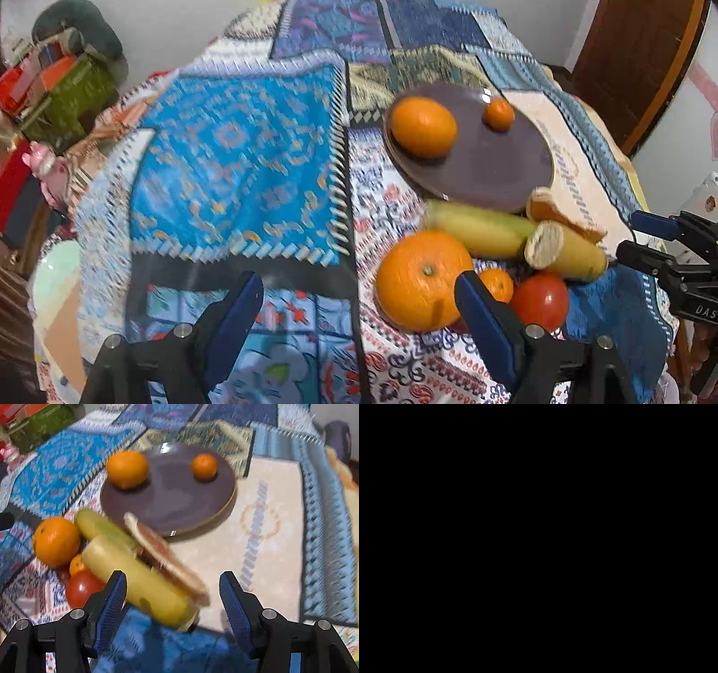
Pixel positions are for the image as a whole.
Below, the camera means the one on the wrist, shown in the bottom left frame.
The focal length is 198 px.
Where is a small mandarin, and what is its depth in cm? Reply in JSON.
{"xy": [205, 466], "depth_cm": 25.9}
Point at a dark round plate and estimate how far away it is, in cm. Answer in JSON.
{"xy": [174, 501], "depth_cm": 26.3}
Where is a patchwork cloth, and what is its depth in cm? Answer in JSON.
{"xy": [267, 520], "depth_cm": 23.0}
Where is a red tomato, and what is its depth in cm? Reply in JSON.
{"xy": [82, 588], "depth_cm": 15.9}
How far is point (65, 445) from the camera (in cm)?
39.0
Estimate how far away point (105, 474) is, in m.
0.33
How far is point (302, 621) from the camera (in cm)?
14.6
